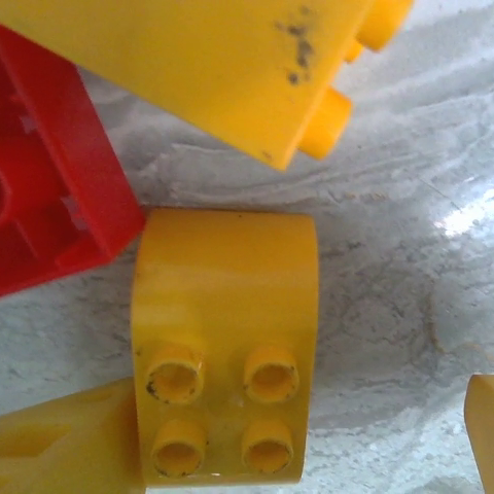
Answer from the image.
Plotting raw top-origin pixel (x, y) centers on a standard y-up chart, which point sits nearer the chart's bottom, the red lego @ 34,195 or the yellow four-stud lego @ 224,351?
the red lego
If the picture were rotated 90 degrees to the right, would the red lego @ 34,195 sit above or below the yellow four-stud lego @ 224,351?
above
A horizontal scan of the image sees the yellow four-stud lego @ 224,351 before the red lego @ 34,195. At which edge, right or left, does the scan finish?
left
